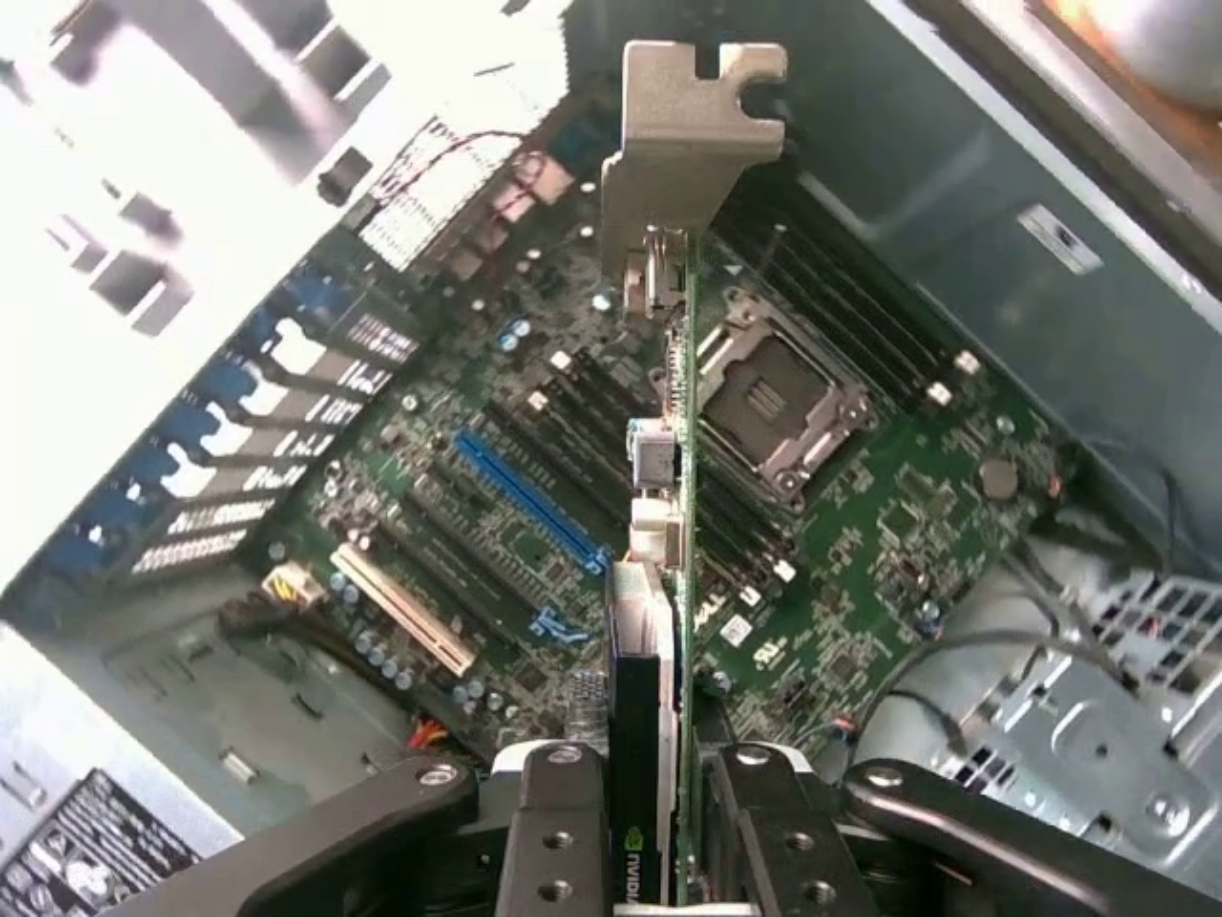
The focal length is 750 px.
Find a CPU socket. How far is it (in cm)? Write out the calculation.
Pixel: (783, 402)
Edge pixels: (720, 449), (815, 337)
Span in pixels = sqrt((815 - 720)**2 + (449 - 337)**2) = 147 px
True span ~ 7.4 cm
Distance from the camera = focal length * true span / span in pixels = 750 * 7.4 / 147 = 37.8 cm
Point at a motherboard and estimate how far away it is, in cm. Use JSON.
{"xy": [871, 459], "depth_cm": 37.8}
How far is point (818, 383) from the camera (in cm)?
37.6
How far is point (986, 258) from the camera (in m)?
0.312
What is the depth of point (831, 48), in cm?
27.0
